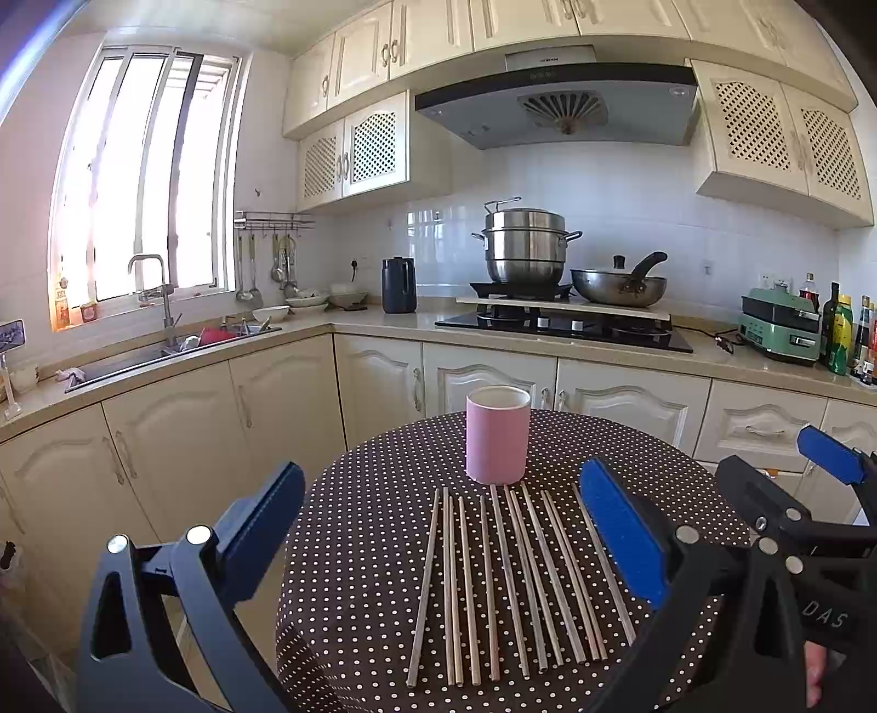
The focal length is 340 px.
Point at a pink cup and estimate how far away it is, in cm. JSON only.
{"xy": [497, 412], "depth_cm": 38.5}
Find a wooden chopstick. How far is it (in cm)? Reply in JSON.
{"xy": [433, 523], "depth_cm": 34.4}
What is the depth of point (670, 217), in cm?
98.7
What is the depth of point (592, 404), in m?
0.797
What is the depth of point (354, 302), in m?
1.684
